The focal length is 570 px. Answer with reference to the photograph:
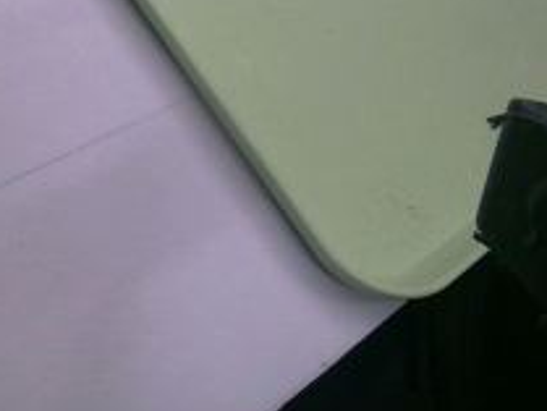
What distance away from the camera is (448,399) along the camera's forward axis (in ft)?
0.716

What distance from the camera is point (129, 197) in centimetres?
19.0

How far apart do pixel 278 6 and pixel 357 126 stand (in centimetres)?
6.5

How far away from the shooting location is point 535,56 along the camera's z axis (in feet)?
1.013

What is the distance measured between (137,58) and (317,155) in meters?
0.080

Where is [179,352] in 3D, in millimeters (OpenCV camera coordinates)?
(-30, 46, 177)

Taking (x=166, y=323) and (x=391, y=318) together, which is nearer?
(x=166, y=323)

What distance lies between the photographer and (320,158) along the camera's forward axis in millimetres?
227

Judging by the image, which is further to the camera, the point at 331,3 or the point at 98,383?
the point at 331,3

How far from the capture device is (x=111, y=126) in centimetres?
19.7

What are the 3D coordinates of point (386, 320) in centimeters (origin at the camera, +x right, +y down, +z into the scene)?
(3.8, 4.0, 21.6)

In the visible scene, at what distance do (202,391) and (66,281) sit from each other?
54 mm

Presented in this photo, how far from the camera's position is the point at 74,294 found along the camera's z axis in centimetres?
16.9

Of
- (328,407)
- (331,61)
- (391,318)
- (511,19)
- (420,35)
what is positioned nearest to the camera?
(328,407)

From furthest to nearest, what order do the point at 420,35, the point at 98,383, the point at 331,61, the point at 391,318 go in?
the point at 420,35
the point at 331,61
the point at 391,318
the point at 98,383

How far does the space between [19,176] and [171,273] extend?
60mm

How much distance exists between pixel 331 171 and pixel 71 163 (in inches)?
3.89

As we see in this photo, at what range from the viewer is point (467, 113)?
27.2 centimetres

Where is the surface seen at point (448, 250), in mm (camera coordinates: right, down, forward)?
(65, 16, 234)

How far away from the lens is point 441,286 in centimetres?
21.5

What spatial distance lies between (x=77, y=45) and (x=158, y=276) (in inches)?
3.70

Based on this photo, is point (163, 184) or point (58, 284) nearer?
point (58, 284)

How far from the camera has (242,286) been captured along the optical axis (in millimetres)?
196
